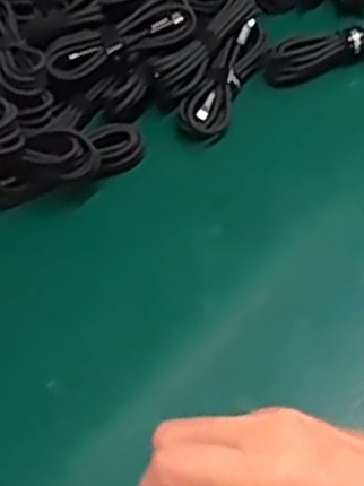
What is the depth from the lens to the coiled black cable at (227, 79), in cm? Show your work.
Edge pixels: (264, 30), (186, 137)
Physical span across the line of sight: about 9.7 cm
Apparent span = sqrt((264 - 186)^2 + (137 - 30)^2) = 132 px
Focal length: about 770 px
Distance from the camera = focal length * physical span / apparent span = 770 * 9.7 / 132 = 56.6 cm
